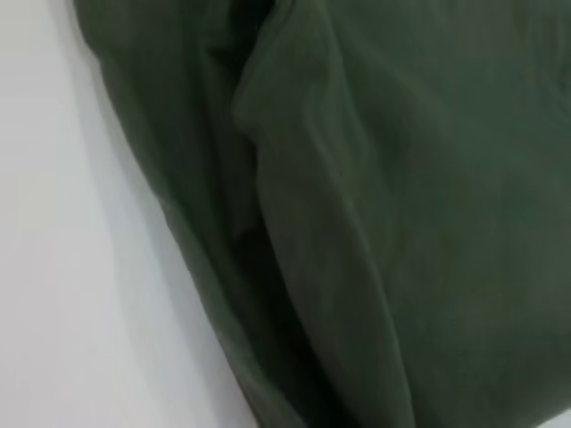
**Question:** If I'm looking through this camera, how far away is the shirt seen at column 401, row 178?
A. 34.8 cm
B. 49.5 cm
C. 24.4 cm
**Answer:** C

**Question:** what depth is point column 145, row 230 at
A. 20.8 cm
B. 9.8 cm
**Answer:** A

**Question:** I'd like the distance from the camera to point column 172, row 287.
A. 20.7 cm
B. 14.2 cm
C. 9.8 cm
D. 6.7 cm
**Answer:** A

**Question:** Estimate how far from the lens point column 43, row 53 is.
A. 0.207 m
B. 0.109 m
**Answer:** A

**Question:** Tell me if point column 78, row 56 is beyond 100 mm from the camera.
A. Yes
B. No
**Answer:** A

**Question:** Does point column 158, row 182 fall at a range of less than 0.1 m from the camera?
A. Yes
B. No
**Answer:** B

